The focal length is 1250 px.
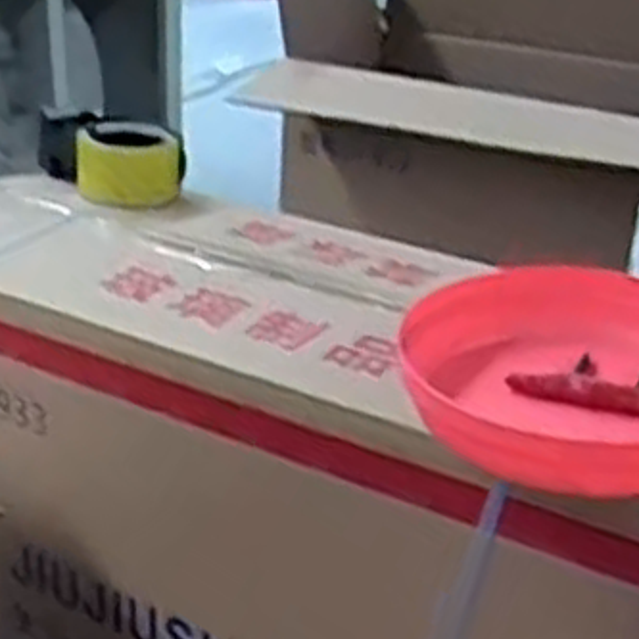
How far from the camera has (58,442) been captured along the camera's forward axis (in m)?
1.003

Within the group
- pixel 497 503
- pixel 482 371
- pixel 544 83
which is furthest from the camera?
pixel 544 83

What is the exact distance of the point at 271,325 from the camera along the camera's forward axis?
961 millimetres

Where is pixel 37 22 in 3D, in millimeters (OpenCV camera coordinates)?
(-540, -565, 2438)

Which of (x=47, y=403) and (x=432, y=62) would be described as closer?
(x=47, y=403)

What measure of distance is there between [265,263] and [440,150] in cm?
67.3

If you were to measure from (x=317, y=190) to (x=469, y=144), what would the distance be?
0.330m

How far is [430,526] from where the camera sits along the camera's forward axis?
82.9cm

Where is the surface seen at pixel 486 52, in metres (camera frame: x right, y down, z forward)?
(0.272, -0.433, 2.124)

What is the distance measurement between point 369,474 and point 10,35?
1788mm

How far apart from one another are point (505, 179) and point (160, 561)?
2.798 feet

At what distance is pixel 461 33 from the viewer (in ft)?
6.953

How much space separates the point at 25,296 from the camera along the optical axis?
1.001 m

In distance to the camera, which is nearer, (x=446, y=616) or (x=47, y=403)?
(x=446, y=616)

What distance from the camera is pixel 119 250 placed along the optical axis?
3.597 ft

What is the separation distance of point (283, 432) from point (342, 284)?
19.8 cm

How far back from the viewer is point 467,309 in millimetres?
864

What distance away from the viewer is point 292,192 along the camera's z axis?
1967mm

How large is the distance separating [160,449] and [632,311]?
1.177ft

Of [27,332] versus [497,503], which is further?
[27,332]

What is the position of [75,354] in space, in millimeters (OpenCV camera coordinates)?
(-191, 27, 975)

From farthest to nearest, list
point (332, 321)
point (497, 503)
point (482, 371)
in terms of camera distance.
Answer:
point (332, 321) → point (482, 371) → point (497, 503)

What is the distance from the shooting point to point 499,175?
1.642 meters
